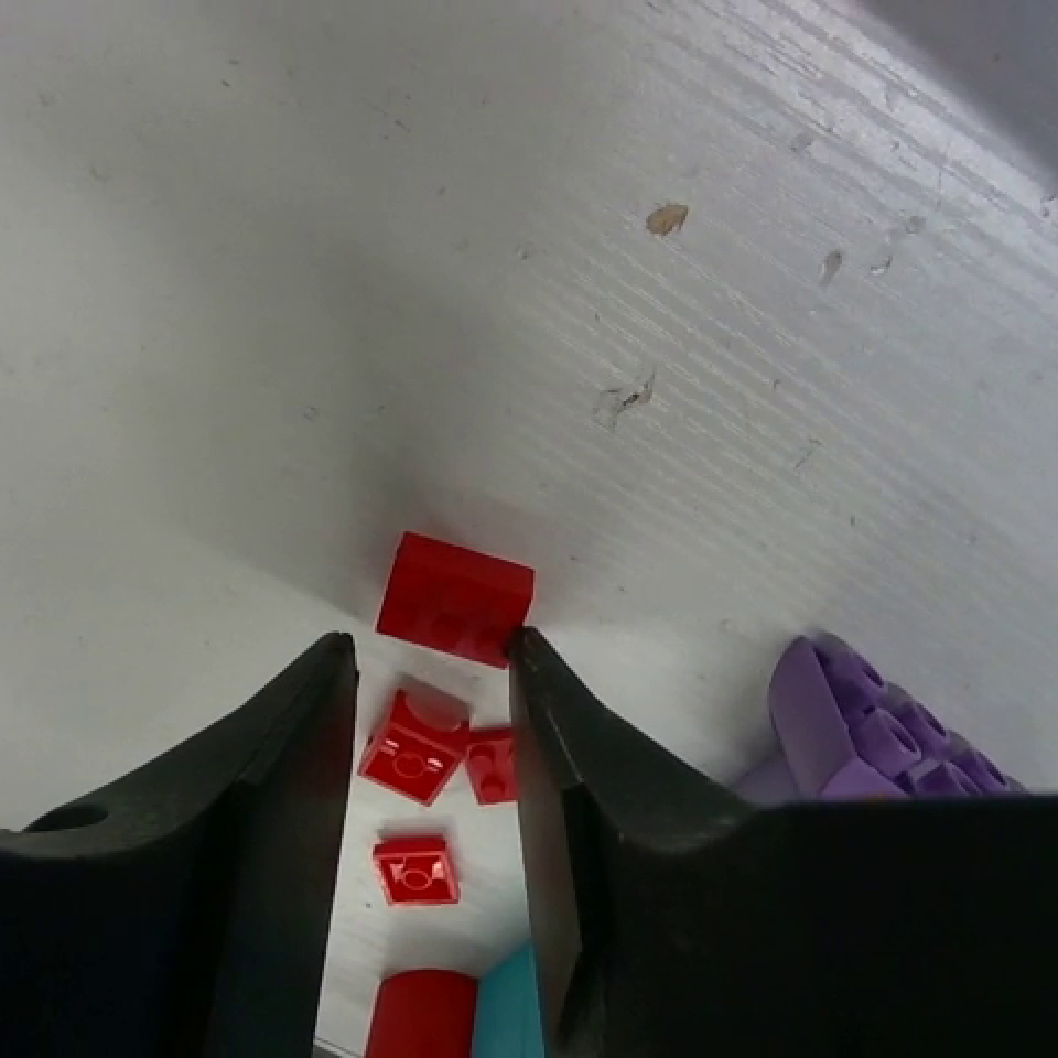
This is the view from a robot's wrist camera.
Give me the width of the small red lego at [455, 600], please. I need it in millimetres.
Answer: approximately 24 millimetres
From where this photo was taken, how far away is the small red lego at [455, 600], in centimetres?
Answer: approximately 14.8 centimetres
